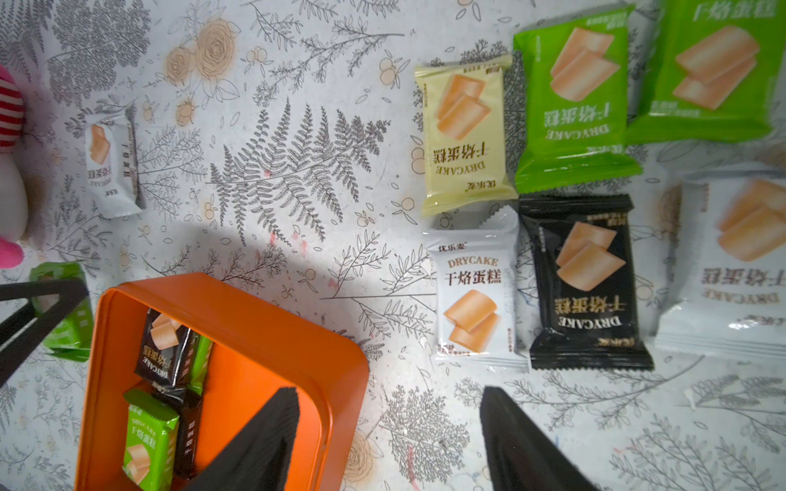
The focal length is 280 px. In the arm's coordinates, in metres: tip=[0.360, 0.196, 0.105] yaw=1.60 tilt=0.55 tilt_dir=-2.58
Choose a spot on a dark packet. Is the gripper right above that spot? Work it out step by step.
Dark packet: pixel (577, 229)
Going straight down, the gripper lands at: (431, 329)
Error right in the image: about 0.078 m
Error up in the image: about 0.059 m
Image right, in the arm's axes = (cos(yaw), sin(yaw)) = (cos(1.60), sin(1.60)) = (-0.029, 1.000)
Image up, in the arm's axes = (-sin(yaw), cos(yaw)) = (-1.000, -0.029)
Move = error right * image right + error up * image up = 0.078 * (-0.029, 1.000) + 0.059 * (-1.000, -0.029) = (-0.061, 0.076) m
Target = tip + move = (0.360, 0.196) + (-0.061, 0.076) = (0.299, 0.272) m
Length of the move = sqrt((-0.061)^2 + 0.076^2) = 0.097 m
Lined up (within 0.02 m)? 0.097 >= 0.02, so no
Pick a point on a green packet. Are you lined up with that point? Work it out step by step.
Green packet: pixel (713, 65)
Going straight down, the gripper lands at: (431, 329)
Error right in the image: about 0.130 m
Error up in the image: about 0.127 m
Image right, in the arm's axes = (cos(yaw), sin(yaw)) = (cos(1.60), sin(1.60)) = (-0.029, 1.000)
Image up, in the arm's axes = (-sin(yaw), cos(yaw)) = (-1.000, -0.029)
Move = error right * image right + error up * image up = 0.130 * (-0.029, 1.000) + 0.127 * (-1.000, -0.029) = (-0.131, 0.126) m
Target = tip + move = (0.360, 0.196) + (-0.131, 0.126) = (0.229, 0.322) m
Length of the move = sqrt((-0.131)^2 + 0.126^2) = 0.182 m
Lined up (within 0.02 m)? 0.182 >= 0.02, so no
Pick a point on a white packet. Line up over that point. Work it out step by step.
White packet: pixel (110, 150)
Going straight down, the gripper lands at: (431, 329)
Error right in the image: about -0.273 m
Error up in the image: about 0.126 m
Image right, in the arm's axes = (cos(yaw), sin(yaw)) = (cos(1.60), sin(1.60)) = (-0.029, 1.000)
Image up, in the arm's axes = (-sin(yaw), cos(yaw)) = (-1.000, -0.029)
Move = error right * image right + error up * image up = -0.273 * (-0.029, 1.000) + 0.126 * (-1.000, -0.029) = (-0.118, -0.277) m
Target = tip + move = (0.360, 0.196) + (-0.118, -0.277) = (0.242, -0.081) m
Length of the move = sqrt((-0.118)^2 + (-0.277)^2) = 0.301 m
Lined up to begin with (within 0.02 m)? 0.301 >= 0.02, so no
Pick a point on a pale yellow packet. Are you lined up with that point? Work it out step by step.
Pale yellow packet: pixel (462, 89)
Going straight down, the gripper lands at: (431, 329)
Error right in the image: about 0.021 m
Error up in the image: about 0.132 m
Image right, in the arm's axes = (cos(yaw), sin(yaw)) = (cos(1.60), sin(1.60)) = (-0.029, 1.000)
Image up, in the arm's axes = (-sin(yaw), cos(yaw)) = (-1.000, -0.029)
Move = error right * image right + error up * image up = 0.021 * (-0.029, 1.000) + 0.132 * (-1.000, -0.029) = (-0.133, 0.017) m
Target = tip + move = (0.360, 0.196) + (-0.133, 0.017) = (0.227, 0.213) m
Length of the move = sqrt((-0.133)^2 + 0.017^2) = 0.134 m
Lined up (within 0.02 m)? 0.134 >= 0.02, so no
